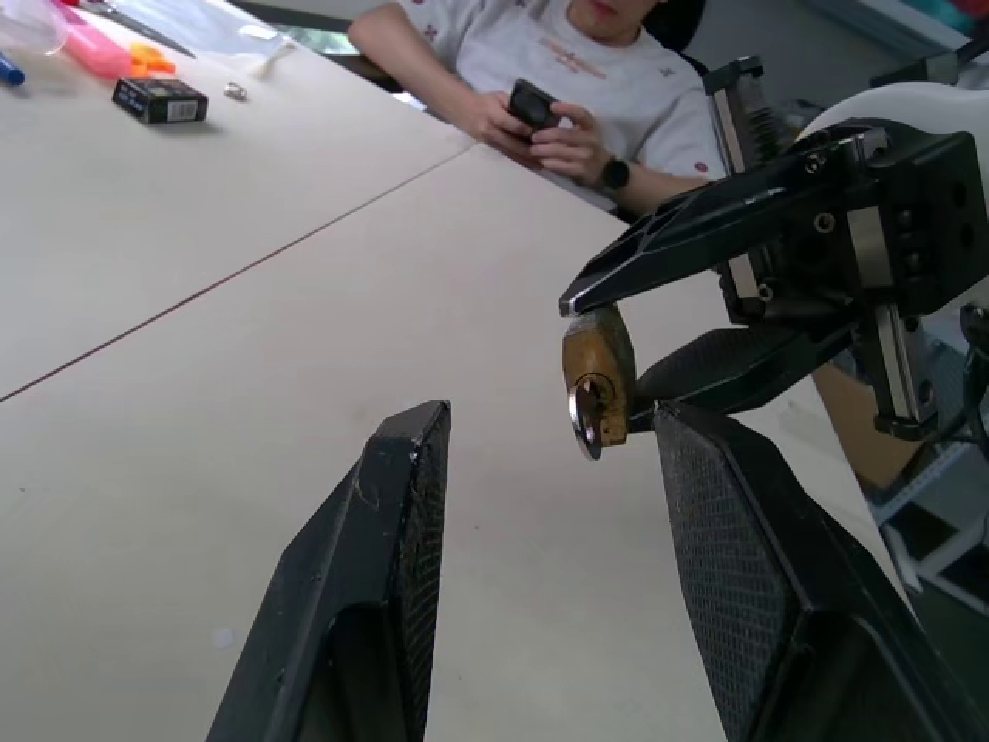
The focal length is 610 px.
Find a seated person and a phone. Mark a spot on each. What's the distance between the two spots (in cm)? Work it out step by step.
Seated person: pixel (574, 62), depth ≈ 91.6 cm
Phone: pixel (532, 102), depth ≈ 74.9 cm
Difference in the image plane ≈ 15.5 cm
Depth difference = 91.6 − 74.9 = 16.7 cm
Distance = √(difference in the image plane² + depth difference²) = √(15.5² + 16.7²) = 22.8 cm
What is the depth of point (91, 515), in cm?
17.6
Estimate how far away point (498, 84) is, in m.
0.923
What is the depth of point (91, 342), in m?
0.226
